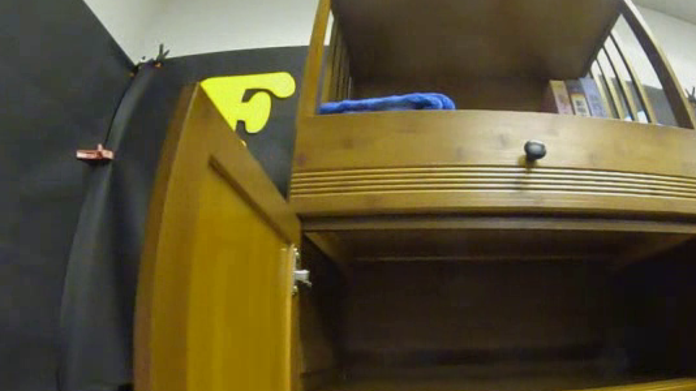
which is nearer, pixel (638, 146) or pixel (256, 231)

pixel (256, 231)

